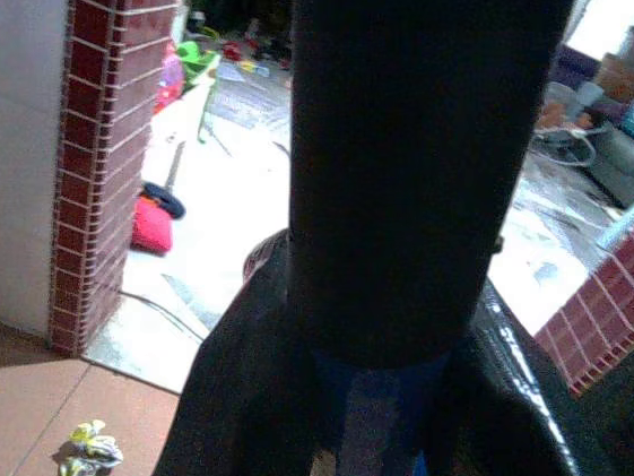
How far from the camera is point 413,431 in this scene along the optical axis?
67mm

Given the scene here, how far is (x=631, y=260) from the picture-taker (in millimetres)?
750

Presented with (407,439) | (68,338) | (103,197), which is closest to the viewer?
(407,439)

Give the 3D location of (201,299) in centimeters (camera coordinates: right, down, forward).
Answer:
(-27.3, 14.3, 109.6)

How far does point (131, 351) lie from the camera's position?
36.63 inches

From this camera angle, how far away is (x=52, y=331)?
33.75 inches

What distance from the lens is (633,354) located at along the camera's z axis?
27.37 inches

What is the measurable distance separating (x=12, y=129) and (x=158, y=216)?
0.540 meters

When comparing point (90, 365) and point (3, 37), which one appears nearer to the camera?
point (3, 37)

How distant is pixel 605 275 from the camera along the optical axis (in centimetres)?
79.4

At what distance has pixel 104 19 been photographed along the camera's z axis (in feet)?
1.755

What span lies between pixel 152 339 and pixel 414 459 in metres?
0.979

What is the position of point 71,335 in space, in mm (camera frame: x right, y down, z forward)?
(-451, 178, 850)

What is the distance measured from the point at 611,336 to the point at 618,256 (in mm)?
143

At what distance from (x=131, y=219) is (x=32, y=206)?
0.598ft

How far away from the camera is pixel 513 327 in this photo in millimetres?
64

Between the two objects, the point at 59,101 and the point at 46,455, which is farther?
the point at 46,455

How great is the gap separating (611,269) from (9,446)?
1.027m

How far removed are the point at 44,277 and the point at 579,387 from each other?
913 millimetres

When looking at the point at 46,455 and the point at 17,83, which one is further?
the point at 46,455

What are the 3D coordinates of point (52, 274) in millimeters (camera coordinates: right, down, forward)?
(-448, 61, 779)

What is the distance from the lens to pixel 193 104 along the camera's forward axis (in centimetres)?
111.2

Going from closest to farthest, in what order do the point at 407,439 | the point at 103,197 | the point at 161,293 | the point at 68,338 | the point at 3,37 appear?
the point at 407,439 → the point at 3,37 → the point at 103,197 → the point at 68,338 → the point at 161,293
